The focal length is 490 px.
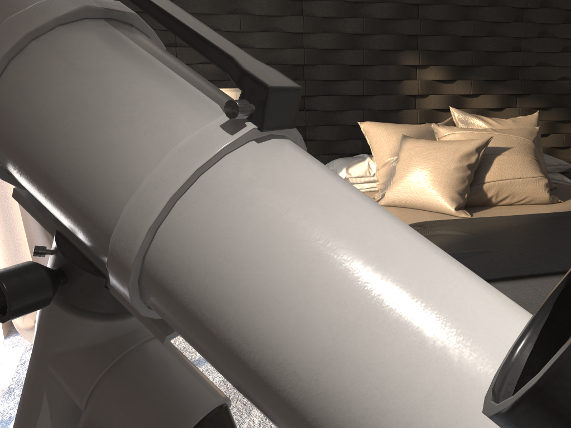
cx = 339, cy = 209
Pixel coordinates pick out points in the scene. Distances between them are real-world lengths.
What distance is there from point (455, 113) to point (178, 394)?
300cm

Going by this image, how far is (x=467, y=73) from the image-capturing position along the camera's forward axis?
11.5ft

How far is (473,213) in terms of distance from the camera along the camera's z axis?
2459mm

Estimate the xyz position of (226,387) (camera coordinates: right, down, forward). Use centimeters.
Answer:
(-48, 76, 208)

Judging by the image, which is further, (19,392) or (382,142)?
(382,142)

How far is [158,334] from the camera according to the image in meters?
0.24

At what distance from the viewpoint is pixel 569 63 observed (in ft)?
11.9

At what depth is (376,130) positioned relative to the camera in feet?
9.60

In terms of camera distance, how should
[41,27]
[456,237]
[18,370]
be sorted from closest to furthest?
[41,27] < [456,237] < [18,370]

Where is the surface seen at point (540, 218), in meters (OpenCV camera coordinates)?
(0.93, 0.04, 2.28)

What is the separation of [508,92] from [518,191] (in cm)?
131

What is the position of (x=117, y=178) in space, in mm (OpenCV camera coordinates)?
(-85, -12, 188)

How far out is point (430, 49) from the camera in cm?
340

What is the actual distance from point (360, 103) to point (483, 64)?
36.9 inches

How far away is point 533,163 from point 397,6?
1430 mm

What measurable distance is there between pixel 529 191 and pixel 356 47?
1.51 metres

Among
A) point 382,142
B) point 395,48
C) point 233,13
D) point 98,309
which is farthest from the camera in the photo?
point 395,48

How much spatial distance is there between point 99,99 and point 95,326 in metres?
0.13

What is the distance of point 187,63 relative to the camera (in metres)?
3.06

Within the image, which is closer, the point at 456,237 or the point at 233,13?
the point at 456,237

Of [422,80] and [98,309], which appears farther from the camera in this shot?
[422,80]

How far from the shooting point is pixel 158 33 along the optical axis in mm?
2992

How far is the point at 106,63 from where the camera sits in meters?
0.21
